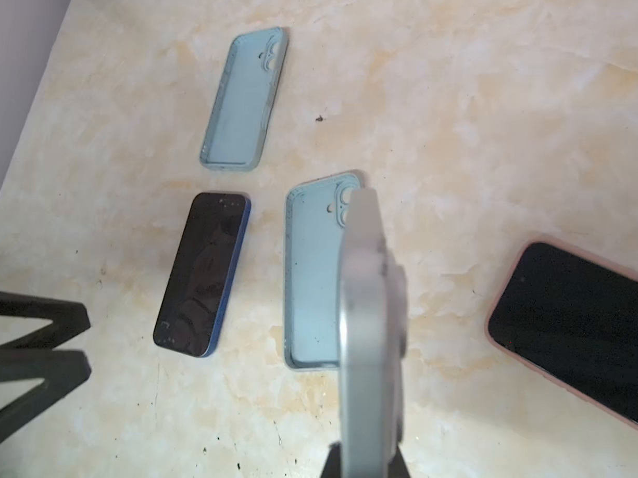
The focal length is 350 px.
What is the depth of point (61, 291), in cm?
41.7
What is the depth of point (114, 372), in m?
0.356
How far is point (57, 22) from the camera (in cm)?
62.2
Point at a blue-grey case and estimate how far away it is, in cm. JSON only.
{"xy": [248, 86], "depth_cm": 37.7}
